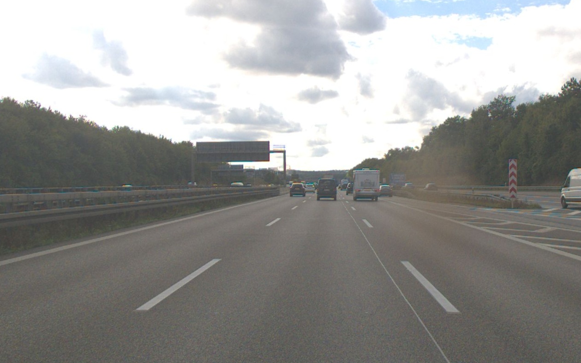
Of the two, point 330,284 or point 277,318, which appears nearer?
point 277,318

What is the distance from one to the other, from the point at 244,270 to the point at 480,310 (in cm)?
517

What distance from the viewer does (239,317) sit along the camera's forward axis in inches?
339

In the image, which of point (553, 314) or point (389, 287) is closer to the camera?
point (553, 314)

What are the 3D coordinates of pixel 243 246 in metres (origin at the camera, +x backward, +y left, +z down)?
(-17.82, 1.10, 1.48)

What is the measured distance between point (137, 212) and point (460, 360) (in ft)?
82.9

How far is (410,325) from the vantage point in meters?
8.01

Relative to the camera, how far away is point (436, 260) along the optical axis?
14.8m

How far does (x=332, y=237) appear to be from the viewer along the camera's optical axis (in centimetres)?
2053

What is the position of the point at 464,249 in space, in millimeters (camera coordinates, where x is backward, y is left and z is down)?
(-17477, -4140, 1535)

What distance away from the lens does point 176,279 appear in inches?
470

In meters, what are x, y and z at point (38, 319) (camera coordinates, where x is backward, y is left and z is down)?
(-8.58, 2.82, 1.48)

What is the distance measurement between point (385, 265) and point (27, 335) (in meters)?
7.53

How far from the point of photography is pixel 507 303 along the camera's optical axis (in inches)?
369

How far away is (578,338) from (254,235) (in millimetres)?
14510

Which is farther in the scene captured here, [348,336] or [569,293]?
[569,293]

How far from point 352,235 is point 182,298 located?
39.4 ft

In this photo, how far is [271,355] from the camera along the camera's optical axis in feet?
22.0

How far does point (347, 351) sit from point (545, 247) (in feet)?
40.2

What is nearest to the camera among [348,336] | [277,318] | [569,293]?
[348,336]

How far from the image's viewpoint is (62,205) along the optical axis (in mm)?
23562

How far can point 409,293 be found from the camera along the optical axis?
33.9ft

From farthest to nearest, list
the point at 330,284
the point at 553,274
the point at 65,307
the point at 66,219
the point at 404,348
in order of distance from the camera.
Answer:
the point at 66,219, the point at 553,274, the point at 330,284, the point at 65,307, the point at 404,348
